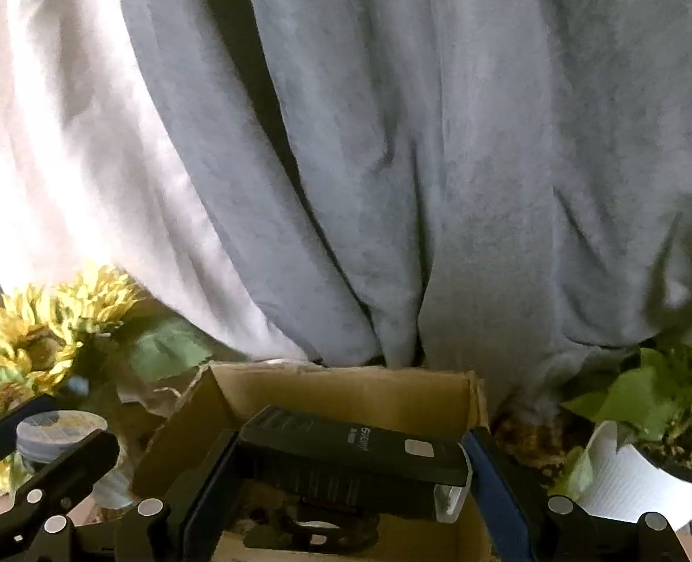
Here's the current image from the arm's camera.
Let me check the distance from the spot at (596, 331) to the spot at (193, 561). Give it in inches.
15.8 inches
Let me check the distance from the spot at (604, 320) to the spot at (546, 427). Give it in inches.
5.1 inches
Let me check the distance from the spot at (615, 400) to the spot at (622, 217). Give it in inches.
6.2 inches
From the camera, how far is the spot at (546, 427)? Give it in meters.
0.316 meters
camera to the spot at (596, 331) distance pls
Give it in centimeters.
31.7 centimeters
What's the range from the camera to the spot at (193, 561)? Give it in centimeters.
5.6 centimeters
